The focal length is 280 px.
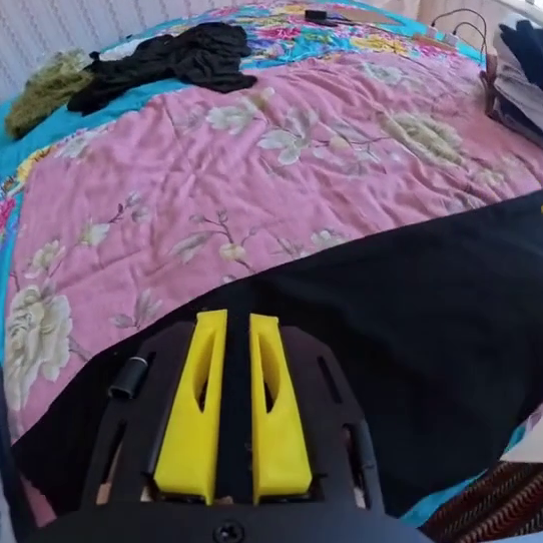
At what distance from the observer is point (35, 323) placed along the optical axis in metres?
0.32

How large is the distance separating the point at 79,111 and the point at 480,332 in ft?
3.54

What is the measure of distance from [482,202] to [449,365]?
30.3 centimetres

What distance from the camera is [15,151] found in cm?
64.7

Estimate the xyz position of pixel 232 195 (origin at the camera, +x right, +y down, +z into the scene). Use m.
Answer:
(-0.055, -0.112, 0.408)

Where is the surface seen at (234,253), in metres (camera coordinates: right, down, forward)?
(-0.045, -0.022, 0.348)

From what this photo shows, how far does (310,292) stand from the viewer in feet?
0.98

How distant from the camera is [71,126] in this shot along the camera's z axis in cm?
62.6

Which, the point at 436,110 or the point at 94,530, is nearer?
the point at 94,530

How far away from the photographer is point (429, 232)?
0.36 m

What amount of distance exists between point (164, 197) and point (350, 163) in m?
0.30

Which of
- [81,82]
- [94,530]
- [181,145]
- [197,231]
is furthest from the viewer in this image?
[81,82]

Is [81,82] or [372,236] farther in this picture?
[81,82]

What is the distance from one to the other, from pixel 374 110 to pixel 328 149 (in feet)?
0.62

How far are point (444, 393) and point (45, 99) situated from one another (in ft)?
4.44

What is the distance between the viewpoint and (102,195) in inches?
17.01

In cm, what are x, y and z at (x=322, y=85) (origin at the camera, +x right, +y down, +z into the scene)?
(12.4, -42.9, 58.1)

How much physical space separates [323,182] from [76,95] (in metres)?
0.88

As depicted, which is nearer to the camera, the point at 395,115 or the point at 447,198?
the point at 447,198

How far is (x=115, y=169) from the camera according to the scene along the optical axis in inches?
18.04

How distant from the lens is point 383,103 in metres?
0.55

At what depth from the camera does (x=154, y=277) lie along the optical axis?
1.140 feet

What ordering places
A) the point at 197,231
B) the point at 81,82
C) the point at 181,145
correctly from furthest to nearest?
the point at 81,82 → the point at 181,145 → the point at 197,231
